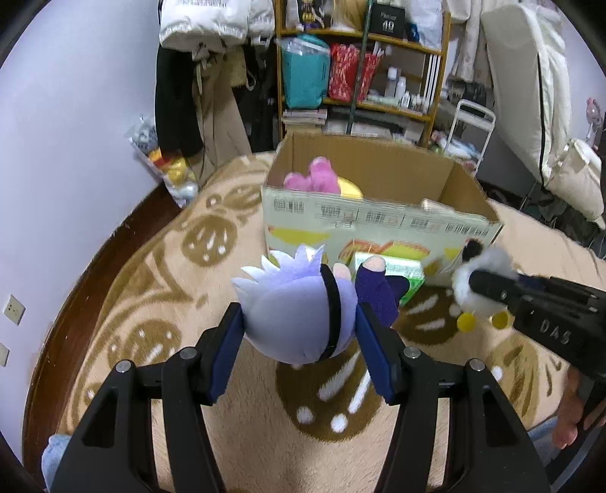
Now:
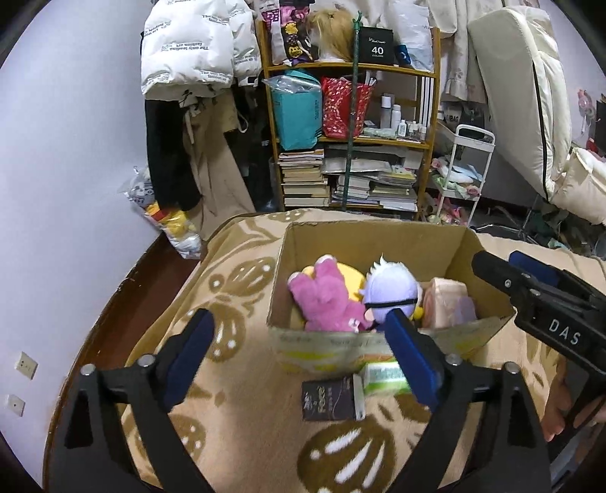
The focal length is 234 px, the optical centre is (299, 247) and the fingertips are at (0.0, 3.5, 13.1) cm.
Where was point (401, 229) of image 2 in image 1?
[396, 150]
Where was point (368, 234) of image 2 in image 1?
[364, 152]
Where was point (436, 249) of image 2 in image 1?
[428, 175]
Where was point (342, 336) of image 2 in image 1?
[333, 200]
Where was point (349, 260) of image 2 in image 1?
[343, 173]
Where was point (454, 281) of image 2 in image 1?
[444, 204]
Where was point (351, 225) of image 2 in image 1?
[348, 140]
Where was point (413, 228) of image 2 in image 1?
[408, 151]
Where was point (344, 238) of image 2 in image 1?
[341, 153]
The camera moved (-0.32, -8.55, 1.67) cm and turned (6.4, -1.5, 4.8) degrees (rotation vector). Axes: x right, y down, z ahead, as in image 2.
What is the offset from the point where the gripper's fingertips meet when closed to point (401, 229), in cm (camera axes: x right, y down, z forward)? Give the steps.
In image 1: (396, 150)
Lens distortion: too large to triangulate
Depth by eye ≈ 26.6 cm
Right of the camera ≈ 12.4 cm
Down from the camera ≈ -2.1 cm
From the fingertips = (right, down, depth) - fingertips = (12.4, -2.1, 26.6) - (0.0, 3.5, 13.1) = (12.4, -5.6, 13.5) cm
If I closed now, would that point be between the fingertips? no
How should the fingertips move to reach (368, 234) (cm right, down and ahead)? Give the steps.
In image 1: (364, 152)
Lens distortion: too large to triangulate
Depth by eye ≈ 27.3 cm
Right of the camera ≈ 8.3 cm
Down from the camera ≈ -1.5 cm
From the fingertips = (right, down, depth) - fingertips = (8.3, -1.5, 27.3) - (0.0, 3.5, 13.1) = (8.3, -5.0, 14.2) cm
If I closed now, would that point be between the fingertips? no
